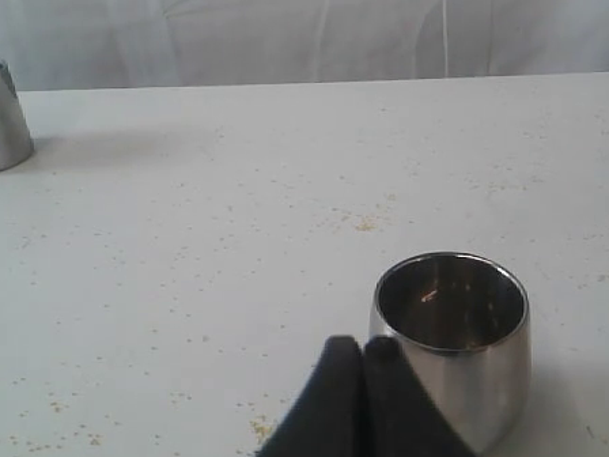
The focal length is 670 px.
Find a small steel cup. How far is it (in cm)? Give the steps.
Position in the image: (456, 310)
Edge pixels: (405, 261), (525, 400)
Apparent span = √((525 − 405)² + (400 − 261)²) = 184 px
Physical span ≈ 8.3 cm
Depth = focal length × physical span ÷ apparent span = 670 × 8.3 ÷ 184 = 30.2 cm
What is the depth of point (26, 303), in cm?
41.3
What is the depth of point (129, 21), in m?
0.765
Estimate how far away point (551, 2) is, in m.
0.741
